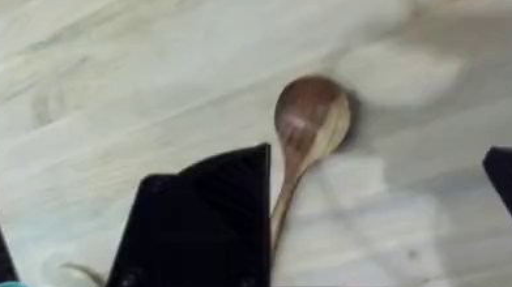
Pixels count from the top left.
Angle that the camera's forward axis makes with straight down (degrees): 23°
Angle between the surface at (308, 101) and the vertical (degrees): 80°
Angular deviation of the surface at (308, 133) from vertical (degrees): 78°
